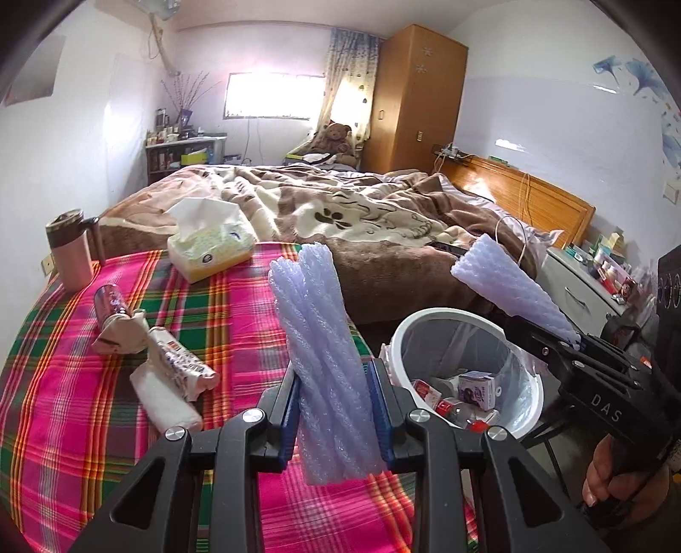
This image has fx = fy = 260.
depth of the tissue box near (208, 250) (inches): 14.4
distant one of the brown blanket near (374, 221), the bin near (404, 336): brown blanket
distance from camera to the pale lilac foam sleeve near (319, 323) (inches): 4.4
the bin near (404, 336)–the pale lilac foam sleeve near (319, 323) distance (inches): 10.1
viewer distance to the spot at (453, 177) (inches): 68.3
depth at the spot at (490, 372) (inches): 15.4
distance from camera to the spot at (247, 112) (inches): 79.7
